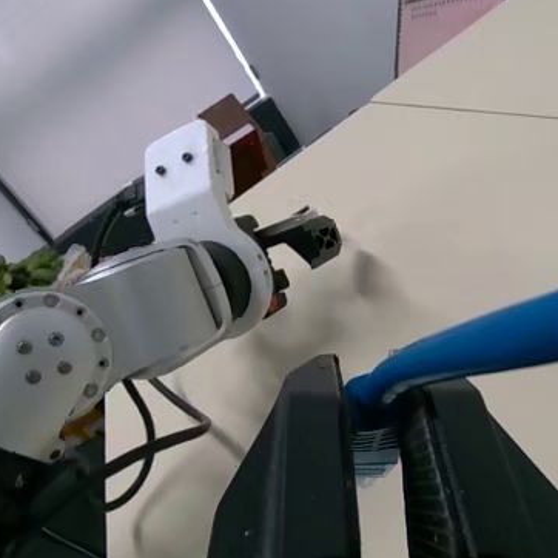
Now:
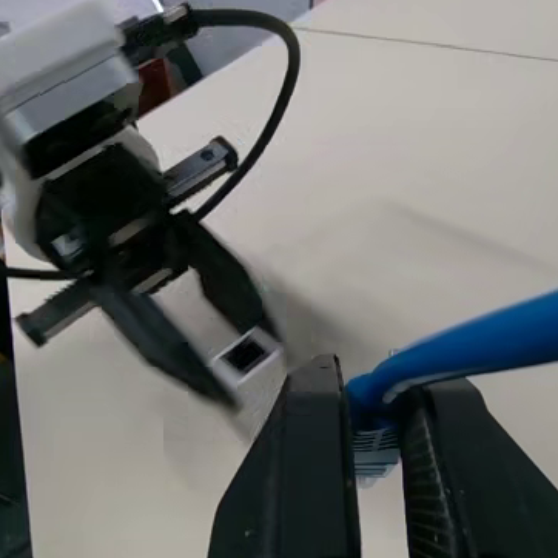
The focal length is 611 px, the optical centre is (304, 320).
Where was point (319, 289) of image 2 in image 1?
hidden
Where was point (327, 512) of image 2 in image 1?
on the gripper
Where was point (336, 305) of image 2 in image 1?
hidden
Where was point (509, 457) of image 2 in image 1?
on the gripper
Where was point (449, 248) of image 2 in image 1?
hidden
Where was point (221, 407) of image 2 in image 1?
out of view
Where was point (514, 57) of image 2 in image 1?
out of view
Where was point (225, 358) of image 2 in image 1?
hidden
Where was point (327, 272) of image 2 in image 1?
hidden
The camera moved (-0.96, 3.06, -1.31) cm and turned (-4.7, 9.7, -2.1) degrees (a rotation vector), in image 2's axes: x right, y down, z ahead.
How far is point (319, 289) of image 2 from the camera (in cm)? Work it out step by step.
Same point in image 1: hidden, so can't triangulate
Estimated depth ≈ 29.9 cm
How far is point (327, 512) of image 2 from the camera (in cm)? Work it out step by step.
Same point in image 1: it moves with the camera, so can't triangulate
Estimated depth ≈ 6.2 cm
